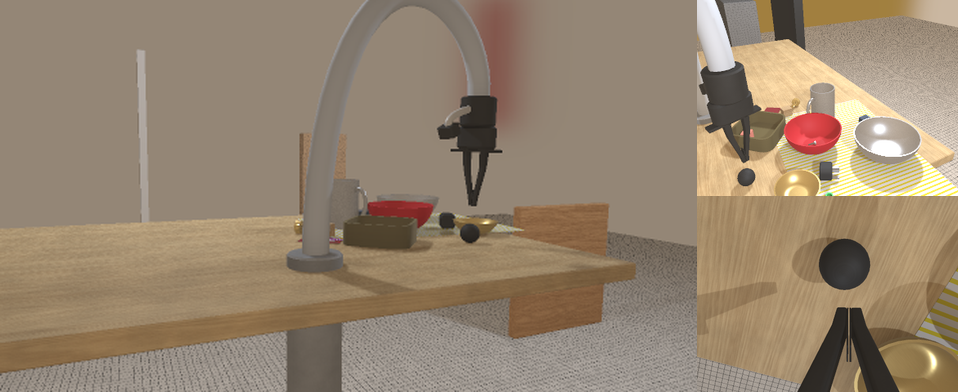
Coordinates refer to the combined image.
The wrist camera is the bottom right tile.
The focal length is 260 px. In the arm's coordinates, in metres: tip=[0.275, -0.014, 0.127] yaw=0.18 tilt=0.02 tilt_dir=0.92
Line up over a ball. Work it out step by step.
Ball: at (844, 264)
Where the gripper would land: (848, 285)
Gap right in the image ~ -0.003 m
Gap up in the image ~ 0.017 m
Image right, in the arm's axes = (cos(yaw), sin(yaw)) = (cos(0.18), sin(0.18)) = (0.984, 0.179)
Image up, in the arm's axes = (-sin(yaw), cos(yaw)) = (-0.179, 0.984)
Move = gap right * image right + gap up * image up = -0.003 * (0.984, 0.179) + 0.017 * (-0.179, 0.984) = (-0.006, 0.016) m
New position = tip + move = (0.275, -0.014) + (-0.006, 0.016) = (0.269, 0.002) m
Distance to move = sqrt((-0.006)**2 + 0.016**2) = 0.017 m
Lined up before moving (within 0.02 m)? 0.017 < 0.02, so yes
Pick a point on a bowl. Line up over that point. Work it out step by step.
Bowl: at (920, 369)
Where the gripper would land: (848, 285)
Gap right in the image ~ 0.073 m
Gap up in the image ~ -0.110 m
Image right, in the arm's axes = (cos(yaw), sin(yaw)) = (cos(0.18), sin(0.18)) = (0.984, 0.179)
Image up, in the arm's axes = (-sin(yaw), cos(yaw)) = (-0.179, 0.984)
Move = gap right * image right + gap up * image up = 0.073 * (0.984, 0.179) + (-0.110) * (-0.179, 0.984) = (0.092, -0.095) m
New position = tip + move = (0.275, -0.014) + (0.092, -0.095) = (0.367, -0.109) m
Distance to move = sqrt(0.092**2 + (-0.095)**2) = 0.132 m
Lined up before moving (within 0.02 m)? 0.132 >= 0.02, so no
